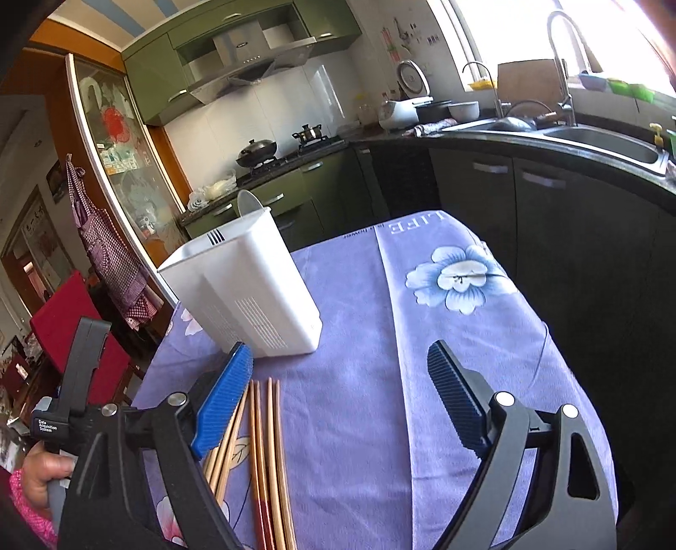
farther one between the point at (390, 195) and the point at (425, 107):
the point at (390, 195)
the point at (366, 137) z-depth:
4.6 feet
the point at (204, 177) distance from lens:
6.2 feet
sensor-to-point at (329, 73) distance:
5.7 feet
